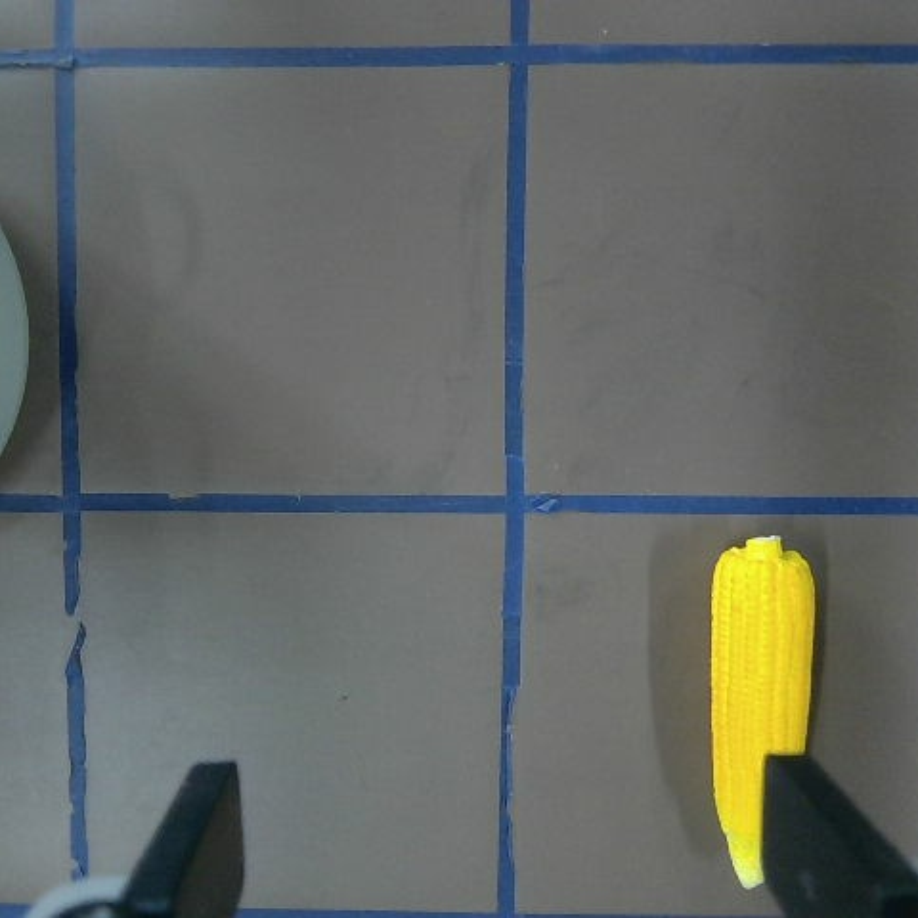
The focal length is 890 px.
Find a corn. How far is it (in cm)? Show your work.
Pixel: (764, 582)
Edge pixels: (712, 713), (808, 713)
Size in pixels = 808 - 712 = 96 px
True size: about 4.7 cm
Distance from the camera = focal length * true size / size in pixels = 890 * 4.7 / 96 = 43.6 cm
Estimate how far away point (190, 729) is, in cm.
49.9
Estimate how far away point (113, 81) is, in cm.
47.1
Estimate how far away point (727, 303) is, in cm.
47.4
